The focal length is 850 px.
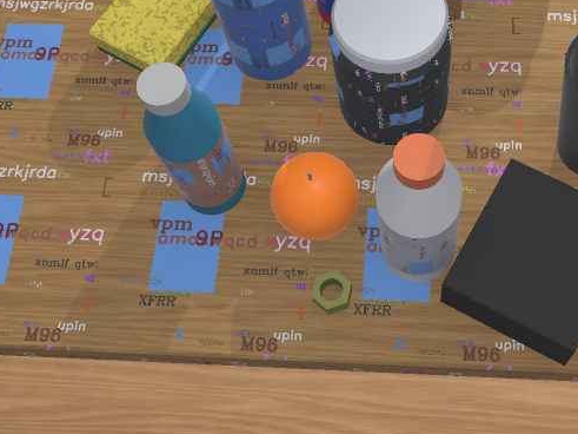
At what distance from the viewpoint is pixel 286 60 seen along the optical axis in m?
0.663

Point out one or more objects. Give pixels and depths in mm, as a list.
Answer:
- bottle [190,139]: 550 mm

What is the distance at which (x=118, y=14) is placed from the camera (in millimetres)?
700

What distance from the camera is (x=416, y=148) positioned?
1.592ft

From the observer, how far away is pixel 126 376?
1.388 m

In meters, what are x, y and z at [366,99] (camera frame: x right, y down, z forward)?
(0.054, -0.082, 0.592)

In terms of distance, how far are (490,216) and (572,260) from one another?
0.205 ft

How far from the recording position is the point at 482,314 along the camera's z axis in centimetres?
57.2

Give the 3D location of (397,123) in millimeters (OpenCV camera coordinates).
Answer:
(78, -68, 614)

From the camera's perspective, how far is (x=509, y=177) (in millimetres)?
584

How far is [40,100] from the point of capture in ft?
2.328

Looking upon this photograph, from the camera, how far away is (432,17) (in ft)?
1.823
